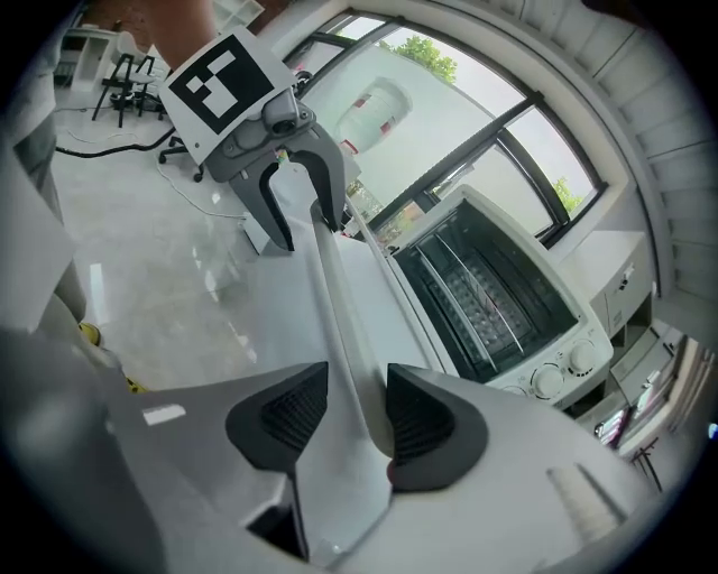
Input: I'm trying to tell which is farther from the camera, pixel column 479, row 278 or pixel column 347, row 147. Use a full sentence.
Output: Comparing how far pixel column 479, row 278 and pixel column 347, row 147 are from the camera, the farther is pixel column 347, row 147.
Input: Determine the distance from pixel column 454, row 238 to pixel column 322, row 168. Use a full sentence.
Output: The distance from pixel column 454, row 238 to pixel column 322, row 168 is 377 mm.
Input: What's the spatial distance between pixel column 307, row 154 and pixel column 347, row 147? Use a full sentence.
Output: Between pixel column 307, row 154 and pixel column 347, row 147, the distance is 829 mm.
